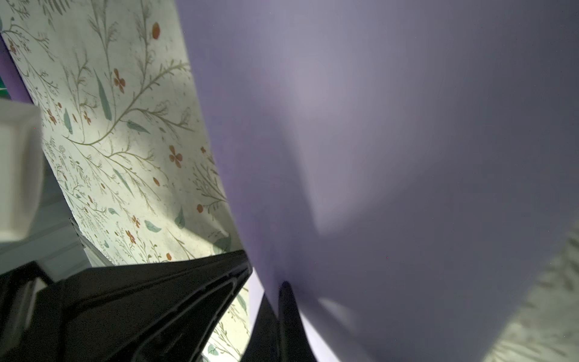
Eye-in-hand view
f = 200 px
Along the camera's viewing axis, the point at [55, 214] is 0.396 metres out.
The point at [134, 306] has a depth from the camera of 0.077 metres.
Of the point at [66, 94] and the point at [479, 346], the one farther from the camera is the point at [66, 94].
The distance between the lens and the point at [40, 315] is 0.070 metres.
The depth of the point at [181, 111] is 0.112 metres.
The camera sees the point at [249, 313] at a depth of 0.156 metres.
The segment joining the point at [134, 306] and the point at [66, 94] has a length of 0.223 metres.
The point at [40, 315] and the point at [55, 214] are 0.485 metres apart.
